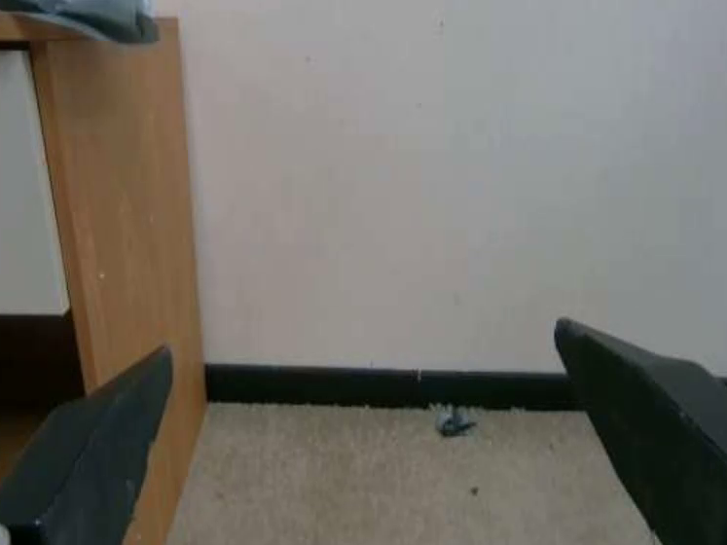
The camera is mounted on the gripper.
The z-distance from the camera to the spot at 633,378 is 9.9 cm.
Depth-wise, the spot at 555,210 exceeds the spot at 313,522 by 12.9 cm.
In camera coordinates, the spot at 49,59 has a depth of 32.0 cm.
The spot at 328,266 lies at roughly 74.7 cm from the camera.
In the real scene, the spot at 313,522 and the spot at 650,418 are separated by 58.9 cm, point to point.
